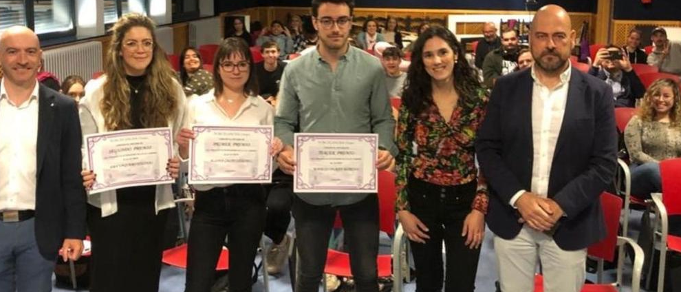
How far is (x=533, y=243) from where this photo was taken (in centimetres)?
313

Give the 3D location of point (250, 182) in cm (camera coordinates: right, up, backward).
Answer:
(-36, -14, -326)

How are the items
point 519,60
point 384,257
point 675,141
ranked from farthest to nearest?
point 519,60 > point 675,141 > point 384,257

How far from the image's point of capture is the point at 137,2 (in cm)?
1236

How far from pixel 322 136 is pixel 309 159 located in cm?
11

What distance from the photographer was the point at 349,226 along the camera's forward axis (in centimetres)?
328

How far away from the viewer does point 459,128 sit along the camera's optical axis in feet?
10.3

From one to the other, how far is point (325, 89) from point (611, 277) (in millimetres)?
2702

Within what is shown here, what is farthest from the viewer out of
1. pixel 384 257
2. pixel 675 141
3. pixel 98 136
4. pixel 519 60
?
pixel 519 60

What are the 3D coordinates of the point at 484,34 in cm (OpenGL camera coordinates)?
(178, 138, -1013)

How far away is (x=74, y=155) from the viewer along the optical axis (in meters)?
3.01

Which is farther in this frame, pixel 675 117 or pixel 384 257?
pixel 675 117

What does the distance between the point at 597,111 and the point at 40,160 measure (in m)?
2.03

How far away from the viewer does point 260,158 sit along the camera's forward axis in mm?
3277

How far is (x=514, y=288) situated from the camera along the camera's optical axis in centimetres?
316

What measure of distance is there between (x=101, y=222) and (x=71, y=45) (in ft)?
20.9

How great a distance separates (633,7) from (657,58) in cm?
551

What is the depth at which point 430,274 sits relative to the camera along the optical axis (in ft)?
10.8

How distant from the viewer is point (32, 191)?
2.95m

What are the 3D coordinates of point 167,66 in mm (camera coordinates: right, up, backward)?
(-674, 310, -3162)

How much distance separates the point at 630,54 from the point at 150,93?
770cm

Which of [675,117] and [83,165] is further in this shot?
[675,117]

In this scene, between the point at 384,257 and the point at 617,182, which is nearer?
the point at 384,257
